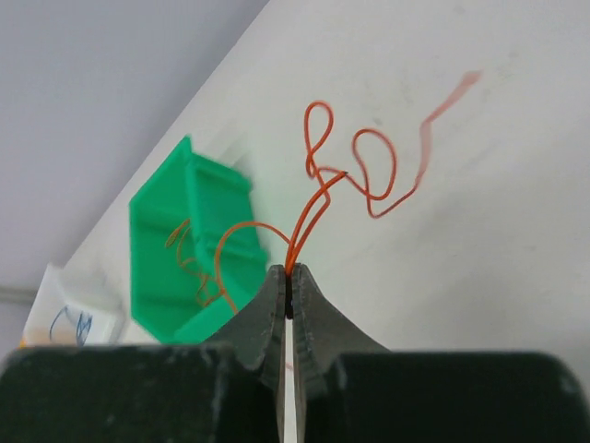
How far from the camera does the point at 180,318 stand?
403mm

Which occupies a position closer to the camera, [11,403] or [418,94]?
[11,403]

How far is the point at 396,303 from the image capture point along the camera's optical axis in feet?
0.92

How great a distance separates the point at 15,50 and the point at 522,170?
0.60m

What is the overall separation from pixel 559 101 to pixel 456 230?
9.7 centimetres

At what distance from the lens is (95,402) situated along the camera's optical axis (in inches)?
1.19

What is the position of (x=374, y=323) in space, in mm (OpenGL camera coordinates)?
(58, -74, -287)

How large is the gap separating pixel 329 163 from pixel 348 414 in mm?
339

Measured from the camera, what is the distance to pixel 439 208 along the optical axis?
275 millimetres

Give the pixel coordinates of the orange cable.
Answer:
[314,214]

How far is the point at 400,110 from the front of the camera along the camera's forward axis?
1.051ft

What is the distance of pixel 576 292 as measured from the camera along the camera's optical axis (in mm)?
209

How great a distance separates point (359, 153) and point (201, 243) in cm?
15.2

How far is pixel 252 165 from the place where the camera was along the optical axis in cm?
44.5

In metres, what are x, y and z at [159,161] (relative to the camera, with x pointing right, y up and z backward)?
(-0.212, 0.093, -0.624)

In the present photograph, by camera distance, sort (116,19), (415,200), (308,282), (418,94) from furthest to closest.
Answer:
1. (116,19)
2. (418,94)
3. (415,200)
4. (308,282)

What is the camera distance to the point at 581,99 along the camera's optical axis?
0.23 m

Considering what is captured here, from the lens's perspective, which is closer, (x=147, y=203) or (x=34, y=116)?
(x=147, y=203)
